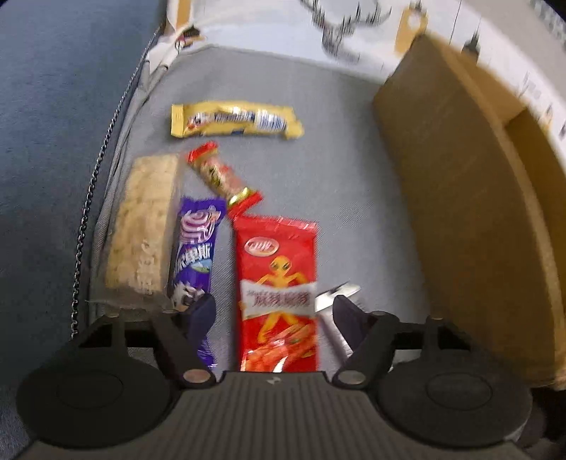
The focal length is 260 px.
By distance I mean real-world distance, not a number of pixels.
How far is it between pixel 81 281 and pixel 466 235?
0.29 metres

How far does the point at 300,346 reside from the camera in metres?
0.17

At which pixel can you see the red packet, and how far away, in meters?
[278, 283], 0.182 meters

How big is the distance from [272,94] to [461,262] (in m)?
0.25

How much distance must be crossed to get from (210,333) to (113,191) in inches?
5.38

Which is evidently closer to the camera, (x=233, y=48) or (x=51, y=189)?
(x=51, y=189)

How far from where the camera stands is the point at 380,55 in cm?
36.8

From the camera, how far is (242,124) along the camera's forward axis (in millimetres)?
220

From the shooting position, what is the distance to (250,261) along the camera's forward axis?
183mm

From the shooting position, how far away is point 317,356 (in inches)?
6.61

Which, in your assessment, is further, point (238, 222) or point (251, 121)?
point (251, 121)

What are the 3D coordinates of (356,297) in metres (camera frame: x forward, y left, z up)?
(0.201, -0.065, -0.049)

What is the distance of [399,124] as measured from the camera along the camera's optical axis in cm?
25.2

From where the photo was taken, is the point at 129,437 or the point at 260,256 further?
the point at 260,256

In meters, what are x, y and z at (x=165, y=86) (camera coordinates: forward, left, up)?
(0.241, 0.124, 0.168)

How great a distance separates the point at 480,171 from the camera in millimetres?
154

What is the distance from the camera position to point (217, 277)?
182 millimetres

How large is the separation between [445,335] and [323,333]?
0.12 metres
